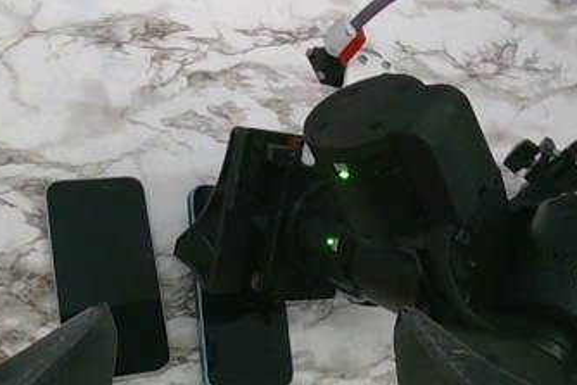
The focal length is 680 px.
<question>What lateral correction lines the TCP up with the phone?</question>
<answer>left: 21 mm</answer>
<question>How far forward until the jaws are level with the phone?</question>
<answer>around 177 mm</answer>
